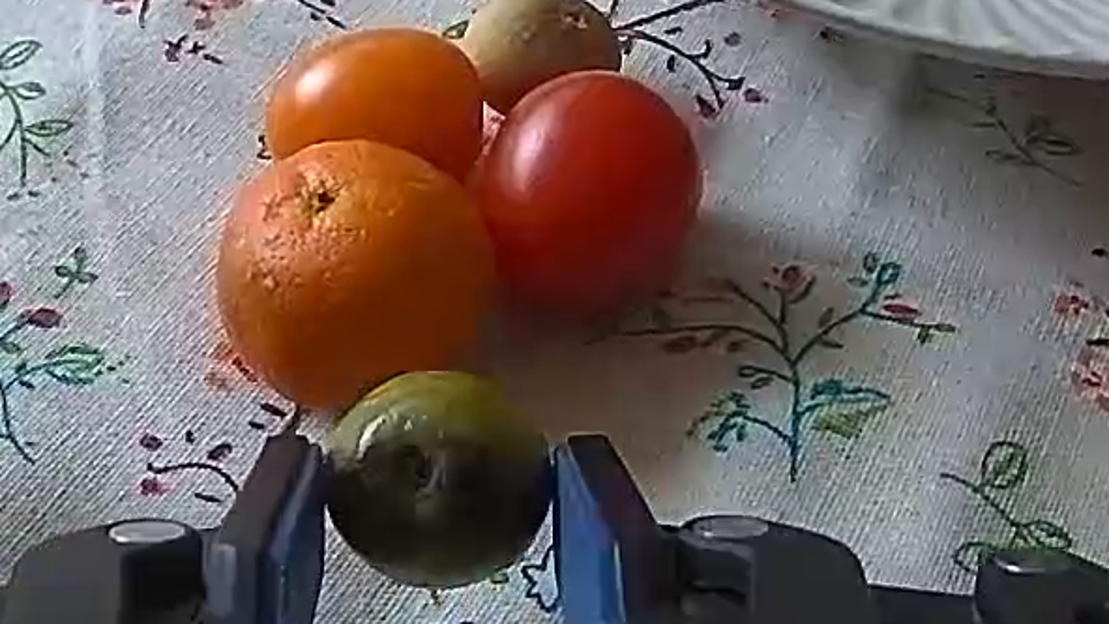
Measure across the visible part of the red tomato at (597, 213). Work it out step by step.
Actual span ≈ 3.5 cm
Edge pixels: (554, 81), (627, 301)
Span in the image = √((627 − 554)² + (301 − 81)²) = 232 px
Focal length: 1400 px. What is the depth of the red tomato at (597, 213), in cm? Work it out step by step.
Distance from the camera = focal length × actual span / span in the image = 1400 × 3.5 / 232 = 21.1 cm
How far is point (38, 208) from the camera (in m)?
0.238
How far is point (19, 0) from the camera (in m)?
0.281
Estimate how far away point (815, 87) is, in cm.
24.7
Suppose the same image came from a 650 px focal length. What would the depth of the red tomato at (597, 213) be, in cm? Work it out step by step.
Distance from the camera = focal length × actual span / span in the image = 650 × 3.5 / 232 = 9.8 cm
